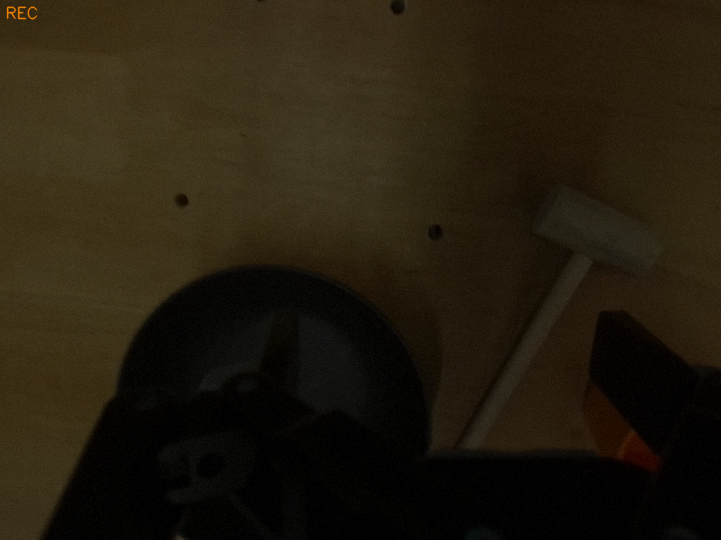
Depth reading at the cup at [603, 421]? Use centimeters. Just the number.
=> 30.2
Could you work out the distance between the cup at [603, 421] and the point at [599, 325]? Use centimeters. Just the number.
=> 17.1
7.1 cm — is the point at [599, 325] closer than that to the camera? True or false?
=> False
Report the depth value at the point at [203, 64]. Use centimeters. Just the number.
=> 33.7
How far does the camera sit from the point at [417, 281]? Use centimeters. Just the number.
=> 34.0
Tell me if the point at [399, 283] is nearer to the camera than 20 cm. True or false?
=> False
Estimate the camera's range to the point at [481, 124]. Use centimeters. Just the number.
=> 32.5
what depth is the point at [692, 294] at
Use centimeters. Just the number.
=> 32.5
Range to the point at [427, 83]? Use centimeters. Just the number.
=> 32.6
